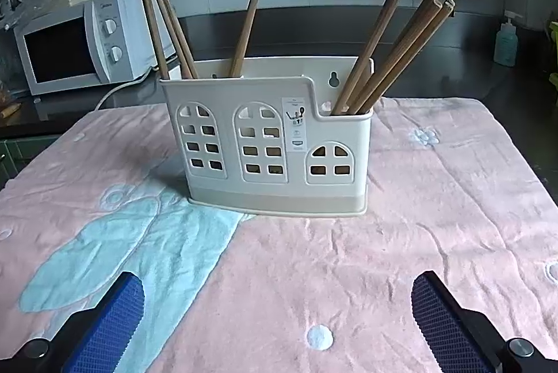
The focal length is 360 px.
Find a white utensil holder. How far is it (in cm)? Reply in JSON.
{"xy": [262, 143], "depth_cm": 31.8}
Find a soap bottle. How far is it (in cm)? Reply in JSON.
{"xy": [507, 42], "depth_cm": 78.9}
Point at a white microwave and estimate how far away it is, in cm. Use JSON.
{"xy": [95, 42], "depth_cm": 78.2}
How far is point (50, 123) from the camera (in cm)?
76.3
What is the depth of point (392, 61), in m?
0.24
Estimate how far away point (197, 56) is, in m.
1.05
